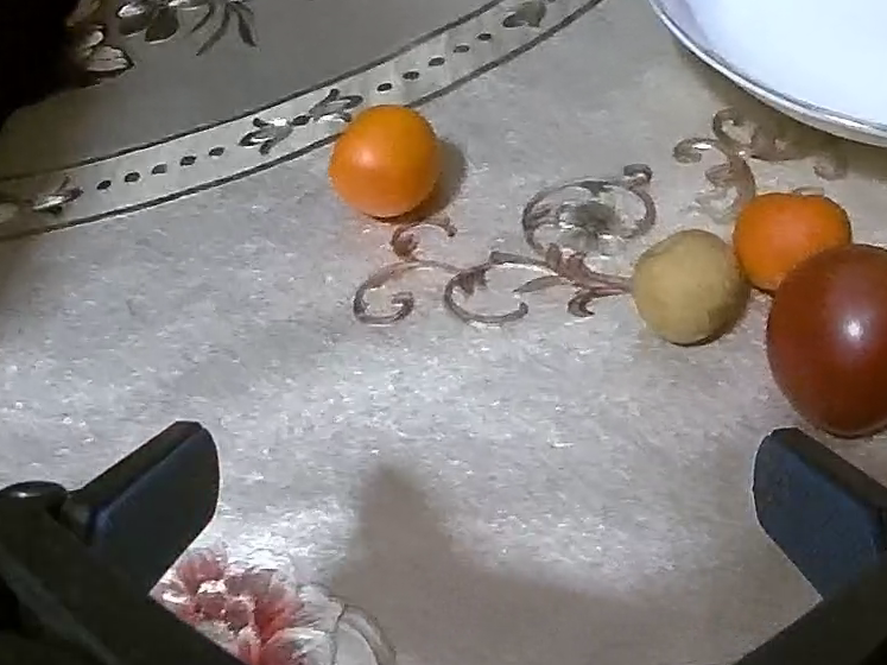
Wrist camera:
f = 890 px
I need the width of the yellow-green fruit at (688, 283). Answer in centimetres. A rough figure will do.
3cm

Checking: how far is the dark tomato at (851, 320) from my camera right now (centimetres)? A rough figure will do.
18cm

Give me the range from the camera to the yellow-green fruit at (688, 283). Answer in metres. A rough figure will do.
0.21m

